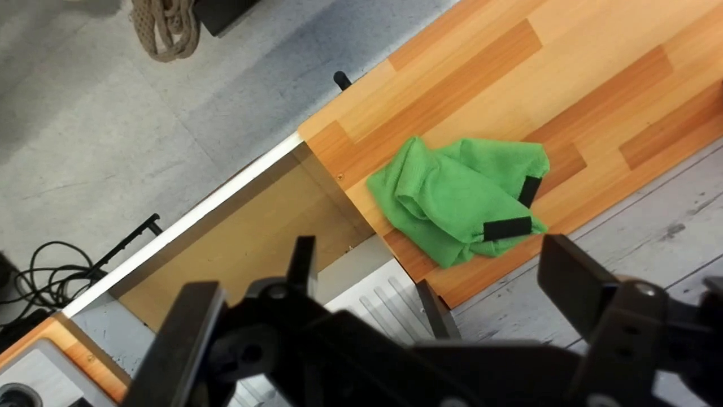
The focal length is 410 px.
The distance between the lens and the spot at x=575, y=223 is forty-one centimetres.
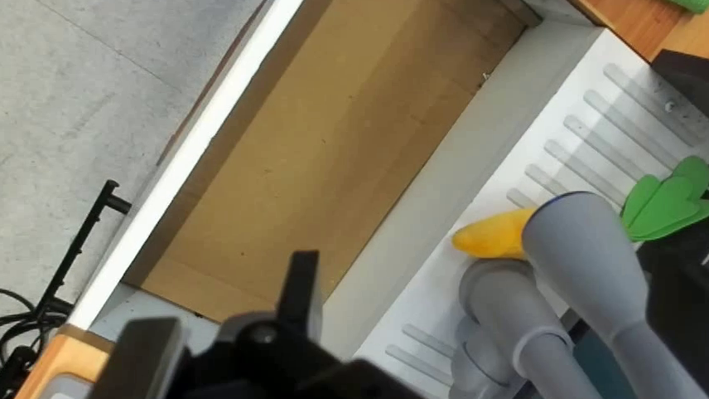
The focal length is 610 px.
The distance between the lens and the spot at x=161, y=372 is ten centimetres.
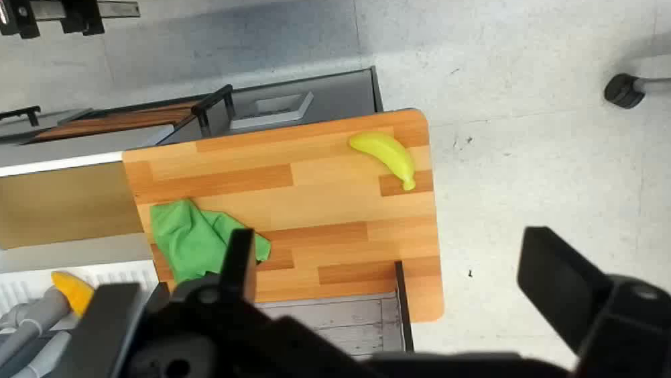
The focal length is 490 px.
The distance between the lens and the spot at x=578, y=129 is one hundred ten centimetres.
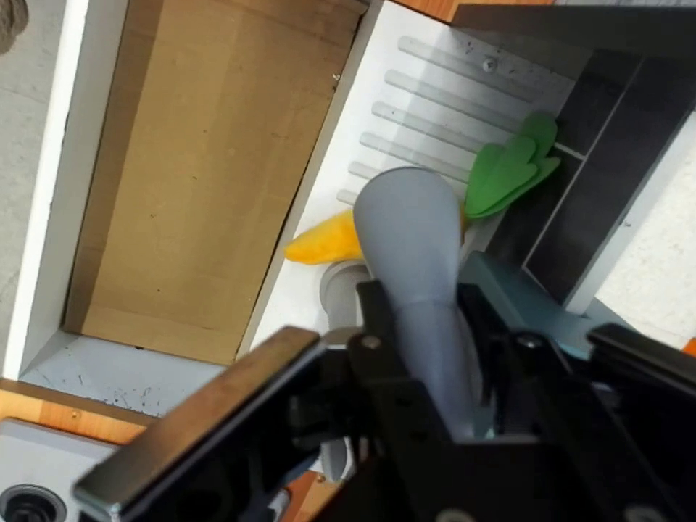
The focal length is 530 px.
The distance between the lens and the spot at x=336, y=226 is thirty-one centimetres.
